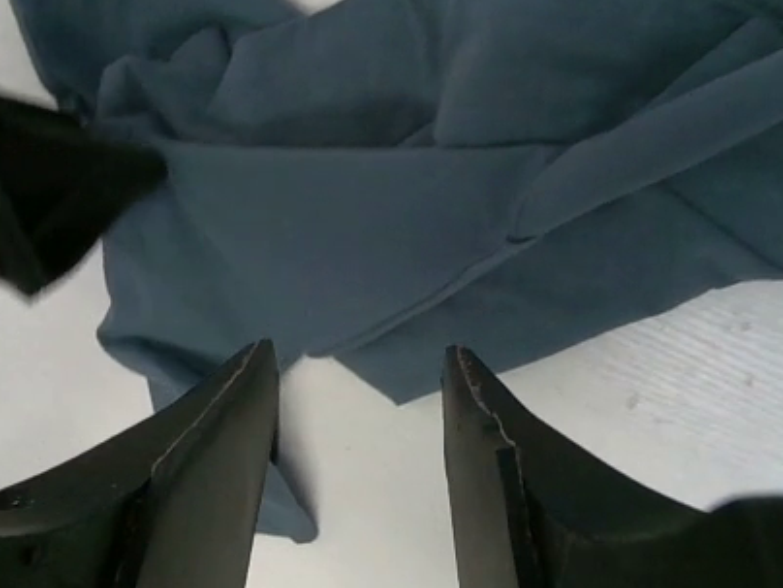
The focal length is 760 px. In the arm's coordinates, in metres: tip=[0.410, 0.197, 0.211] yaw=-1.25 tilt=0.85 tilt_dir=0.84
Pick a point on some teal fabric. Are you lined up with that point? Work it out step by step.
Teal fabric: at (559, 129)
Going straight down, the gripper lands at: (593, 249)
Offset right in the picture ≈ -0.013 m
Offset up in the picture ≈ 0.046 m
Picture right, in the arm's axes = (cos(yaw), sin(yaw)) = (cos(-1.25), sin(-1.25)) = (0.315, -0.949)
Picture up, in the arm's axes = (-sin(yaw), cos(yaw)) = (0.949, 0.315)
Move = offset right × picture right + offset up × picture up = -0.013 × (0.315, -0.949) + 0.046 × (0.949, 0.315) = (0.040, 0.027) m
Target = tip + move = (0.410, 0.197) + (0.040, 0.027) = (0.450, 0.224) m
Length of the move = √(0.040² + 0.027²) = 0.048 m
Lined up (within 0.02 m)? 0.048 ≥ 0.02, so no
